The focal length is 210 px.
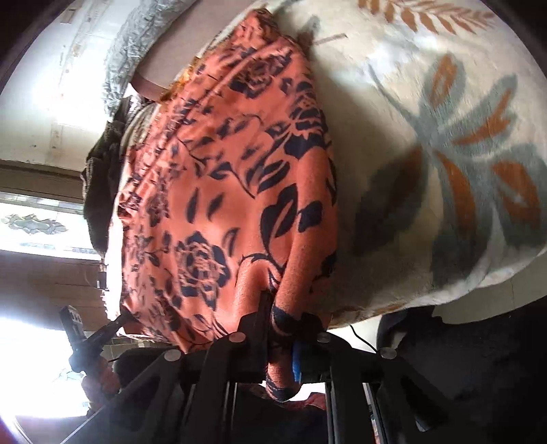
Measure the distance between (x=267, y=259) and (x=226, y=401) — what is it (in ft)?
0.238

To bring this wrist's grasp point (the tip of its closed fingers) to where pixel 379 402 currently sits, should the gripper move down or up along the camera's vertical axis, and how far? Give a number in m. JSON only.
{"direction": "down", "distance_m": 0.018}

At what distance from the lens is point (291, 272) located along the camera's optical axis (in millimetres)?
90

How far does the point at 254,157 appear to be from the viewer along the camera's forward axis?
15.0 centimetres

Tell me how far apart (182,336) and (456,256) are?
0.267 meters

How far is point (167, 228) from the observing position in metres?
0.224

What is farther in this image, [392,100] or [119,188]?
[119,188]

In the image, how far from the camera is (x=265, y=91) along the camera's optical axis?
0.156 meters

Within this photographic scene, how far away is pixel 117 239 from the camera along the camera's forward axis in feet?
1.616

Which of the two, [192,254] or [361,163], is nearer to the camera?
[361,163]

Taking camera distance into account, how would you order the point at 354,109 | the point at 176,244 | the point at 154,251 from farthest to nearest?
1. the point at 154,251
2. the point at 176,244
3. the point at 354,109

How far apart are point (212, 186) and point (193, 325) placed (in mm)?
144

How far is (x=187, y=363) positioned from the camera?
0.219 feet

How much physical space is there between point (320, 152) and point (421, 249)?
0.074 metres

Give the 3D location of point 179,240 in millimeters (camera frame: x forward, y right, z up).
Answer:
(200, -100, 0)

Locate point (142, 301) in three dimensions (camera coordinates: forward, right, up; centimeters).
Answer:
(29.3, -22.8, -10.3)

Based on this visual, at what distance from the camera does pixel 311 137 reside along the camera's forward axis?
103 millimetres

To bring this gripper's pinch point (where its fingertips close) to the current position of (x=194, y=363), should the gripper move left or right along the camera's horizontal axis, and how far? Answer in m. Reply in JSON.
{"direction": "left", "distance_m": 0.033}

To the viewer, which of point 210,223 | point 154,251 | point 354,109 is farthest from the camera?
point 154,251

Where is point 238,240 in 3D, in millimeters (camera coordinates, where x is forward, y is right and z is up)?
(151, -28, 0)

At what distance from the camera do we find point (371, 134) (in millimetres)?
104

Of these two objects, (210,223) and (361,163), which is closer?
(361,163)

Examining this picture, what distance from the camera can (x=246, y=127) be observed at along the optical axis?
163 mm

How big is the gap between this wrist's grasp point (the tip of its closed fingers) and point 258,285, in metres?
0.024

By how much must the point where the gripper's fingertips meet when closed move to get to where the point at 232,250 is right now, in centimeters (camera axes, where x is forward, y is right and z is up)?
(2.5, -3.4, 3.0)

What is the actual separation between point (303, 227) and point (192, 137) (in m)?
0.193

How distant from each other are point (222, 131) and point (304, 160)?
13.0 centimetres
